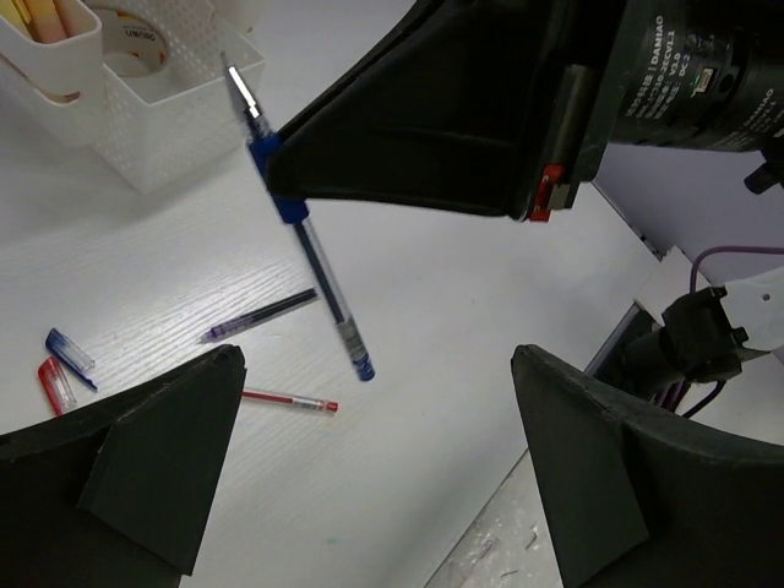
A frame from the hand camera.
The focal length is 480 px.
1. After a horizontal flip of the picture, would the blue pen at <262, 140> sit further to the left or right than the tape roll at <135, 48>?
Left
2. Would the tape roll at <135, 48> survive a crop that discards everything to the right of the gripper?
Yes
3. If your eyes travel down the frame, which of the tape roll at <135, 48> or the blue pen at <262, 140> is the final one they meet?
The blue pen
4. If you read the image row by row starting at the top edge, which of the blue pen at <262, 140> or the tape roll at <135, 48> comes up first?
The tape roll
